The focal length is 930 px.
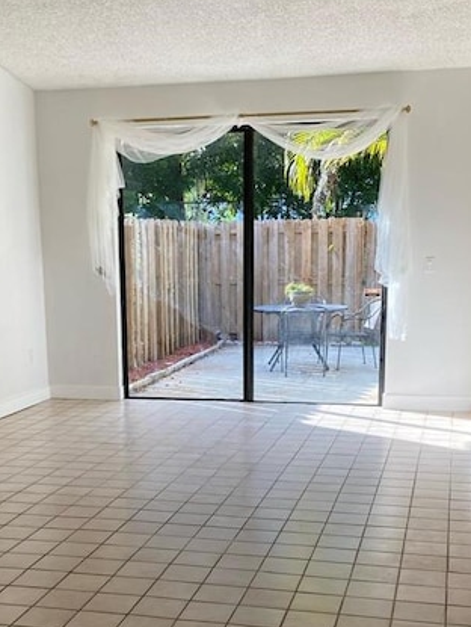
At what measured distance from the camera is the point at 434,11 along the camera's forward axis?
5.86 m

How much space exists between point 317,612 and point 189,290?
16.7 ft

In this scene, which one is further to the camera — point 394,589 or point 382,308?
point 382,308

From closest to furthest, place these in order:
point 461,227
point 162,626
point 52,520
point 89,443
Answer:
1. point 162,626
2. point 52,520
3. point 89,443
4. point 461,227

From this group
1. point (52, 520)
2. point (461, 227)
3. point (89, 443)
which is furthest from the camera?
point (461, 227)

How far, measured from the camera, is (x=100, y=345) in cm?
781

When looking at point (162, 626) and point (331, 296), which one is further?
point (331, 296)

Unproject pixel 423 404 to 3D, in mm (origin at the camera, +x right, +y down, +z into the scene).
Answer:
(1467, 715, 7318)

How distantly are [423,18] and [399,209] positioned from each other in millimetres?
1603

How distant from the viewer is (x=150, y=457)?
552cm

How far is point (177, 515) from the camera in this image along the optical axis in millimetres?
4215

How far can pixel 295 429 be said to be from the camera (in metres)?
6.37

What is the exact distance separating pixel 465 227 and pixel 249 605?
4.74 meters

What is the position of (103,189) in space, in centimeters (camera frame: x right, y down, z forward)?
(-107, -99, 769)

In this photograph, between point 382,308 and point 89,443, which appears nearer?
point 89,443

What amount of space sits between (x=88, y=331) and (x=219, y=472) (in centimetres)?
304

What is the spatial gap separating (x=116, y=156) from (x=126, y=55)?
1179mm

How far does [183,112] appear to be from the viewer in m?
7.63

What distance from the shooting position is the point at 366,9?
5.80 meters

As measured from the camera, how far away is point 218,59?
6878 mm

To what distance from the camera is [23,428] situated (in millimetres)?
6529

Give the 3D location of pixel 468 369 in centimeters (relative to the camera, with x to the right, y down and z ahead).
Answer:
(179, 44, 724)

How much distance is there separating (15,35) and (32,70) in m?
0.89
